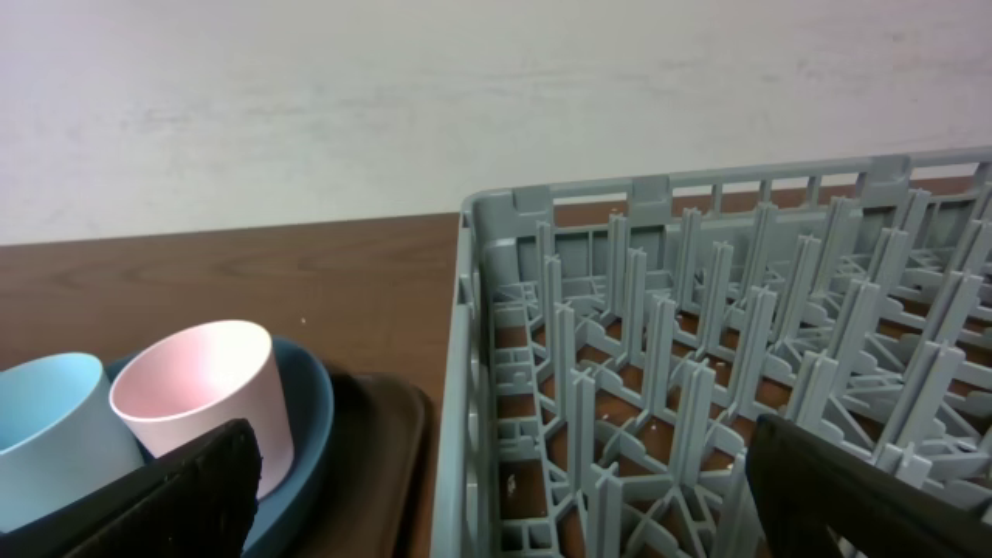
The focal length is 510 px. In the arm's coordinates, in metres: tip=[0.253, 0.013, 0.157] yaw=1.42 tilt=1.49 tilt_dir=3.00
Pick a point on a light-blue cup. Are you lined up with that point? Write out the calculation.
Light-blue cup: pixel (67, 440)
Going straight down, the gripper lands: below the image
Error right in the image ≈ -0.206 m
Error up in the image ≈ 0.096 m
Image right, in the arm's axes = (cos(yaw), sin(yaw)) = (cos(1.42), sin(1.42)) = (0.150, 0.989)
Image up, in the arm's axes = (-sin(yaw), cos(yaw)) = (-0.989, 0.150)
Move = error right × image right + error up × image up = -0.206 × (0.150, 0.989) + 0.096 × (-0.989, 0.150) = (-0.126, -0.189) m
Goal = tip + move = (0.253, 0.013) + (-0.126, -0.189) = (0.127, -0.176) m
Distance to move = √((-0.126)² + (-0.189)²) = 0.227 m
Lined up (within 0.02 m)? 0.227 ≥ 0.02, so no
